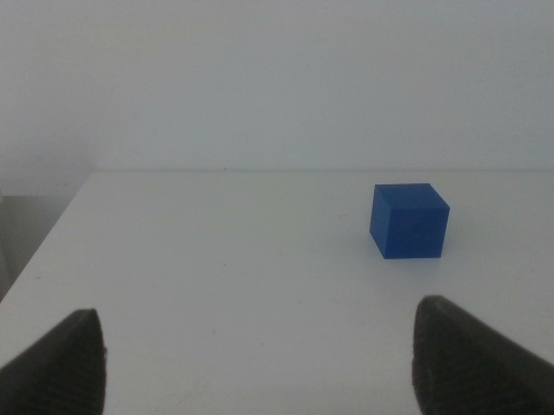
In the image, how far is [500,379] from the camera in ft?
0.281

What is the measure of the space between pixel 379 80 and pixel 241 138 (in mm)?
172

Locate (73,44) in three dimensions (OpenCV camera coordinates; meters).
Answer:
(-0.227, -0.182, 0.574)

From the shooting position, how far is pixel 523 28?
0.582 m

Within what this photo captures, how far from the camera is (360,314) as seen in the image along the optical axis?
1.331 ft

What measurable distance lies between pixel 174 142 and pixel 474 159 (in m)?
0.365

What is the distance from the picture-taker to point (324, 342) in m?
0.375

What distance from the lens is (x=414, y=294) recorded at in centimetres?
43.0

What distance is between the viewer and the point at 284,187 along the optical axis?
0.611 m

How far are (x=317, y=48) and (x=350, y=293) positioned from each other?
0.957 ft

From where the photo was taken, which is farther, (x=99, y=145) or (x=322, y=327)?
(x=99, y=145)

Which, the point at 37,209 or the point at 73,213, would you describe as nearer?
the point at 73,213

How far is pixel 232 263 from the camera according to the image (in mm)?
464

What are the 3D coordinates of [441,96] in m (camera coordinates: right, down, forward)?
(0.188, -0.128, 0.615)

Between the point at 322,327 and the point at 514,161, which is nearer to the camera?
the point at 322,327

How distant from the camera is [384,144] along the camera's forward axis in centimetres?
64.1

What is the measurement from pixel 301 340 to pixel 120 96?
0.377 m
